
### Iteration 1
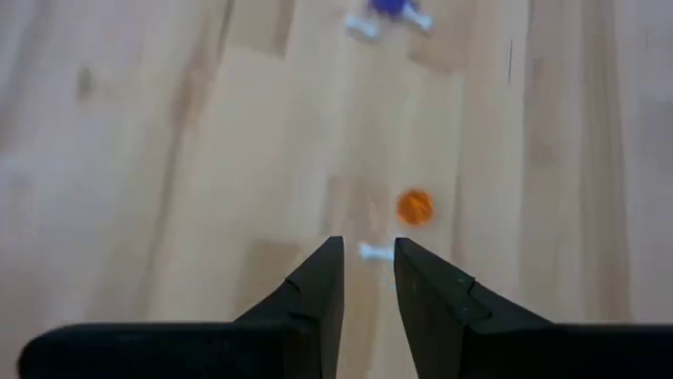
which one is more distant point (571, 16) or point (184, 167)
point (571, 16)
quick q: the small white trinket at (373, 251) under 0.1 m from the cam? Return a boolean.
false

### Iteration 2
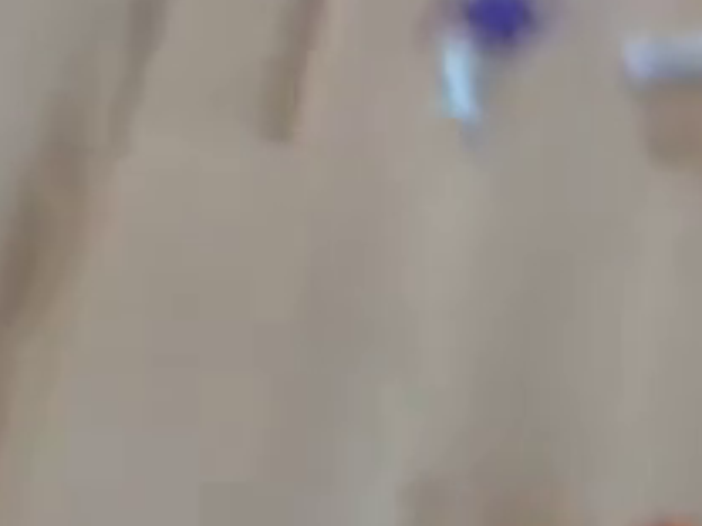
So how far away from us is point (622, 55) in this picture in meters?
0.299
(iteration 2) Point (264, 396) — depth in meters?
0.256
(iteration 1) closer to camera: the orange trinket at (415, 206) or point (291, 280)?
point (291, 280)

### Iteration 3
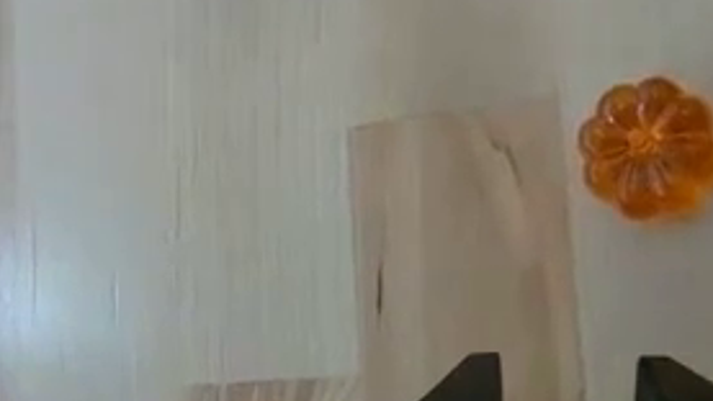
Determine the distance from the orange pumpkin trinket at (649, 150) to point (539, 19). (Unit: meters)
0.035
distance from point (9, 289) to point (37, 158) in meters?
0.031
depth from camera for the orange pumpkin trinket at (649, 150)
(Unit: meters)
0.130
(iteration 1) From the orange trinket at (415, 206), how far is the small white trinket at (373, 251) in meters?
0.039
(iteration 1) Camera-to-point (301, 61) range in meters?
0.241
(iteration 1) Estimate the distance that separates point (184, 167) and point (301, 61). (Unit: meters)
0.108
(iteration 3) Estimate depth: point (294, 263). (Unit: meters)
0.169
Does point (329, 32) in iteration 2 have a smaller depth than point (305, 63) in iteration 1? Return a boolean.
false
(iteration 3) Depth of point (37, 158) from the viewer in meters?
0.205
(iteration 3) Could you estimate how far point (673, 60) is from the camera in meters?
0.138
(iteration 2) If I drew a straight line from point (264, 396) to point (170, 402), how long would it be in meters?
0.022
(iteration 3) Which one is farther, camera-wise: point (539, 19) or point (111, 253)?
point (111, 253)
